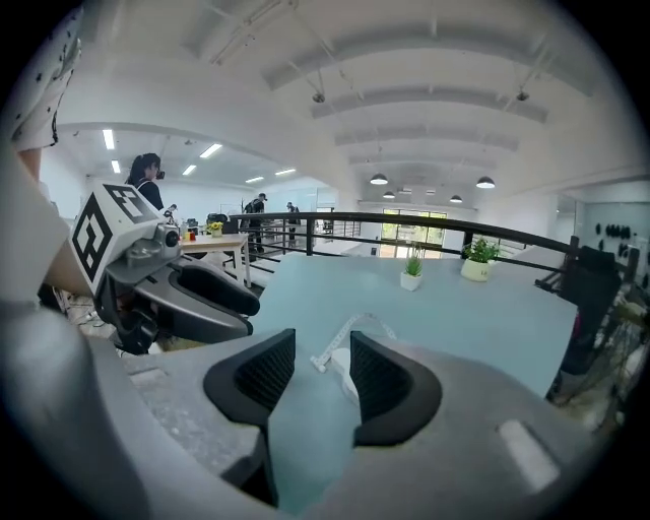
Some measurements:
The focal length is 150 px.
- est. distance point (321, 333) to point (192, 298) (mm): 210
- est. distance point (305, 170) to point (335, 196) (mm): 1883
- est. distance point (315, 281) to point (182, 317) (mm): 397
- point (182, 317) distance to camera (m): 0.083
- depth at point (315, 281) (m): 0.470
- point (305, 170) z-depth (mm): 3731
